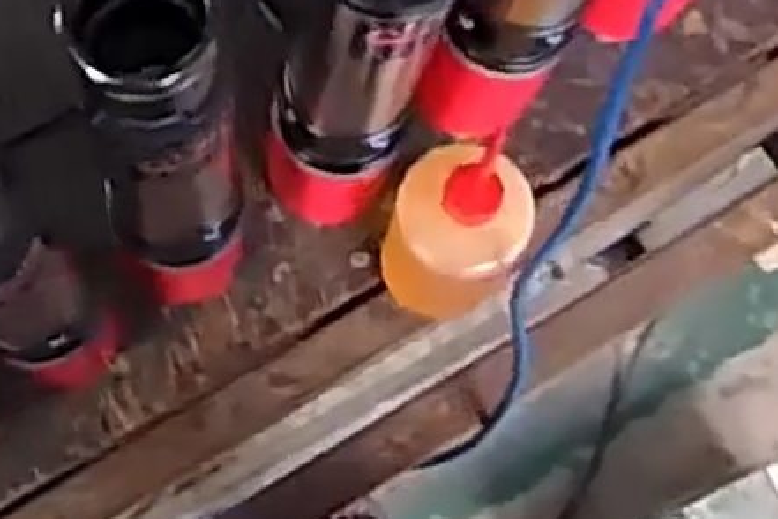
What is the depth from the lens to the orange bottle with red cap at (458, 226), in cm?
77.0
